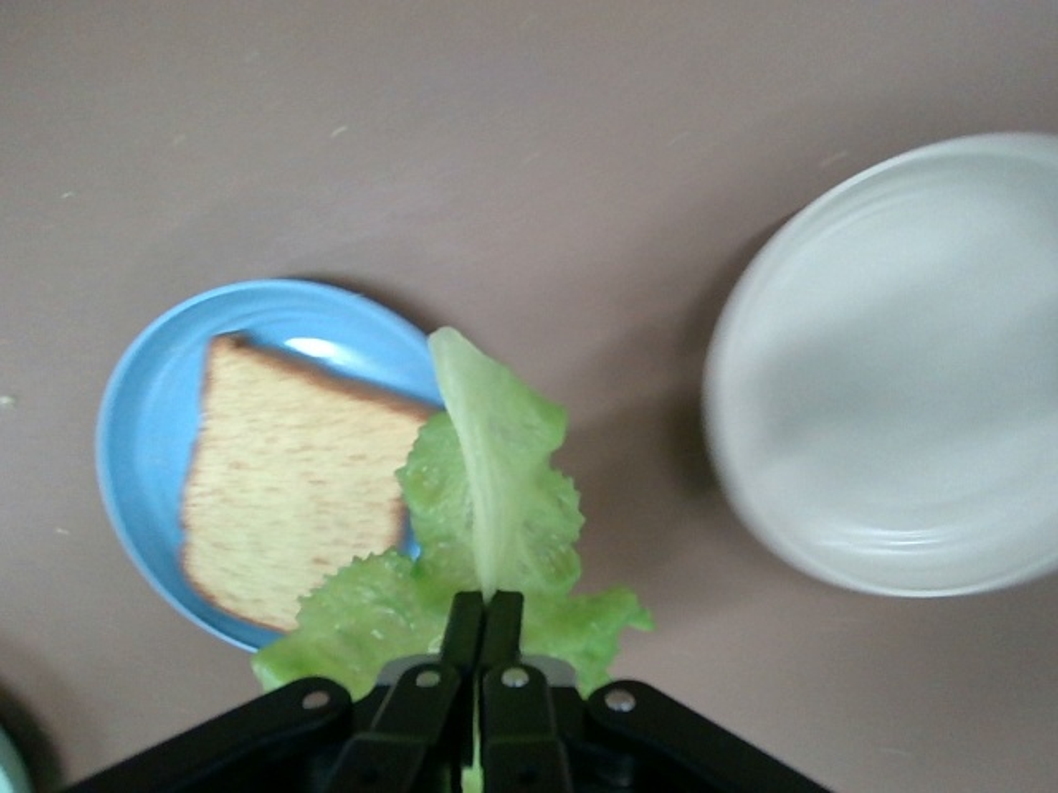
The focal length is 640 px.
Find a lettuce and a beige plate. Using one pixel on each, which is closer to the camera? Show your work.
Lettuce: pixel (498, 496), depth ~ 16.4 cm
Beige plate: pixel (903, 362), depth ~ 30.0 cm
Comparison: 16.4 < 30.0
Answer: lettuce
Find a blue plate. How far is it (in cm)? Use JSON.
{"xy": [141, 432], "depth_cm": 32.6}
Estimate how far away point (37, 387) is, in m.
0.343
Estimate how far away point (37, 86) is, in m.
0.301
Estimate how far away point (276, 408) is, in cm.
30.1
